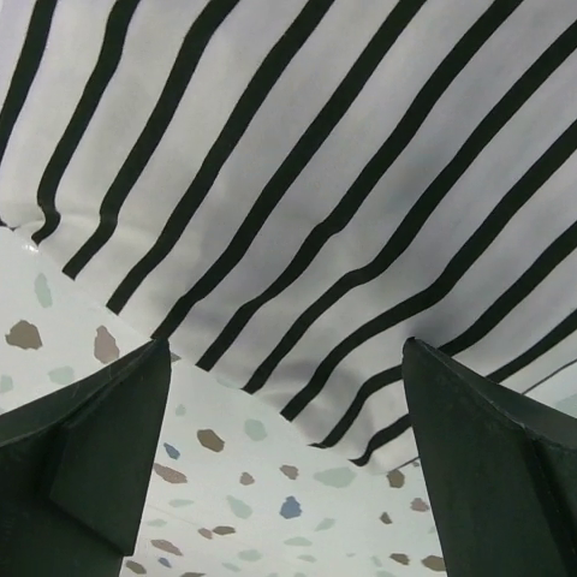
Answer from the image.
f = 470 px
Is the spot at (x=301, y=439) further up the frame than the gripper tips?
no
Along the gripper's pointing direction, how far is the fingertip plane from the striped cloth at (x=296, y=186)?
3.5 centimetres
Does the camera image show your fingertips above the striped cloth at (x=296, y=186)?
no
